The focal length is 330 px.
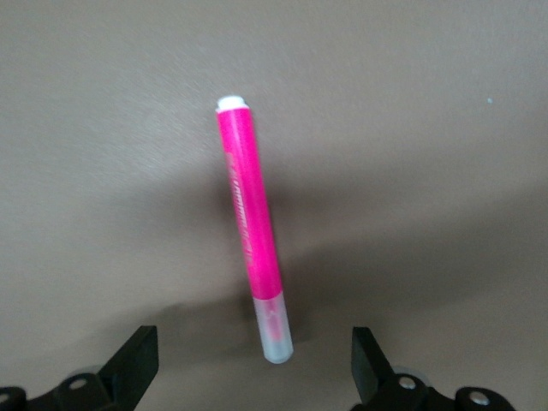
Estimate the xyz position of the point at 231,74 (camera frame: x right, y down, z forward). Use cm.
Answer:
(-2.0, -6.1, 14.8)

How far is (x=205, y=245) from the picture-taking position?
161 mm

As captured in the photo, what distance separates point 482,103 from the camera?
0.163 metres

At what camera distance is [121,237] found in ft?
0.512

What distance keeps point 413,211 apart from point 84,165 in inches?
6.27

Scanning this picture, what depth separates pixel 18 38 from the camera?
0.137 meters

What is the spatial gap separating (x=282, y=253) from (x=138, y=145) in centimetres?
8.4

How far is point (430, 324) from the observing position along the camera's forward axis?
182 millimetres

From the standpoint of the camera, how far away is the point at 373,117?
0.520ft

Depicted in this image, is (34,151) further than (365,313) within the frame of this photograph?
No

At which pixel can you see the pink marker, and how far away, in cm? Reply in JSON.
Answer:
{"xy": [252, 231], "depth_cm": 15.0}

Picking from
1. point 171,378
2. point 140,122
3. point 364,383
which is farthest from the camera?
point 171,378

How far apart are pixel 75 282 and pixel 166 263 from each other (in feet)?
0.143

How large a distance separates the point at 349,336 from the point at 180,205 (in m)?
0.113

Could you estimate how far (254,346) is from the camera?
174mm

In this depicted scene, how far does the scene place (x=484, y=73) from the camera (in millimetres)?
160

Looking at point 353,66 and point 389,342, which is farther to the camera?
point 389,342

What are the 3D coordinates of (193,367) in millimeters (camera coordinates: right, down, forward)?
(-43, 83, 172)
